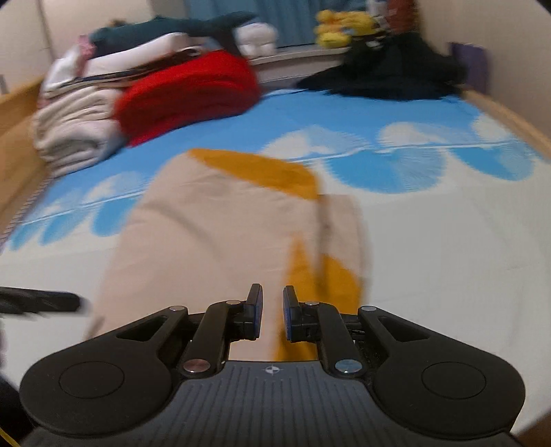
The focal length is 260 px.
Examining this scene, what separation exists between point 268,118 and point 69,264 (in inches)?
27.31

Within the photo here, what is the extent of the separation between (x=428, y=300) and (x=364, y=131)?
0.466 meters

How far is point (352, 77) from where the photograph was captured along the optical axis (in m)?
0.842

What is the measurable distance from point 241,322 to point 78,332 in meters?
0.400

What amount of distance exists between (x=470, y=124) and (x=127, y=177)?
1035 mm

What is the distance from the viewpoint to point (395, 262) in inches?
11.80

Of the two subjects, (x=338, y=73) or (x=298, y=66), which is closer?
(x=338, y=73)

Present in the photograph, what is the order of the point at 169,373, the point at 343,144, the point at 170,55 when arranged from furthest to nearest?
the point at 170,55 → the point at 343,144 → the point at 169,373

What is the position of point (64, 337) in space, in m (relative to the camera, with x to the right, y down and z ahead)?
(-0.358, 0.182, 0.302)

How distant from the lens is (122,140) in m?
0.925

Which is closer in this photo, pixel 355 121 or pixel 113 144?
pixel 355 121

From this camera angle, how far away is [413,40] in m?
0.630

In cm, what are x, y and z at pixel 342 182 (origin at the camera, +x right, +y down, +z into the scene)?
(12.3, -8.8, 44.2)

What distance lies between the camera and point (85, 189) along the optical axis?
735 mm

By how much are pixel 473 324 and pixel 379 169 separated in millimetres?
325

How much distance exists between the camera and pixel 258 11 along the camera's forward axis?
1.391 meters

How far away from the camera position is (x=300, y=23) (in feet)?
4.771

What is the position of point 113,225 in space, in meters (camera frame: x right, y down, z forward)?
(-0.370, -0.013, 0.512)

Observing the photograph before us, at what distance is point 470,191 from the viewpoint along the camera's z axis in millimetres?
353

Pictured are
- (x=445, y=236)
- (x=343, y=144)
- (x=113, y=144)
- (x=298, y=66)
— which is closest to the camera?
(x=445, y=236)

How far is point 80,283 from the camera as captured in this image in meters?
0.392

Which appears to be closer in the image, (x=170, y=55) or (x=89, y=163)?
(x=170, y=55)

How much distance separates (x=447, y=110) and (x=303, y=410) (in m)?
0.896
